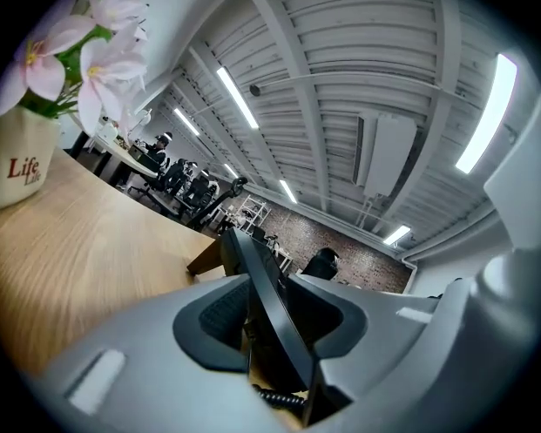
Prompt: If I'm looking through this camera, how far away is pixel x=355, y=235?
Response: ~11.9 feet

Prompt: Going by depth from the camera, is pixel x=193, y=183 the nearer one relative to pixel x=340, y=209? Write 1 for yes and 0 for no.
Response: 1

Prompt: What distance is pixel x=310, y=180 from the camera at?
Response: ~12.2 feet

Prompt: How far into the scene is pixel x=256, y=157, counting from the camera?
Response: ~14.1 feet

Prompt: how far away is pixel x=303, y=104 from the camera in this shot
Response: ~4.9 feet

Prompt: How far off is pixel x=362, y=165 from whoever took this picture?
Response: ~5.9 feet

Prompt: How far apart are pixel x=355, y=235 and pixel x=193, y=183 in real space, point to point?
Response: ~15.6 feet

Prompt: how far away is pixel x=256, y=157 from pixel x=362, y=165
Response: ~11.3 feet

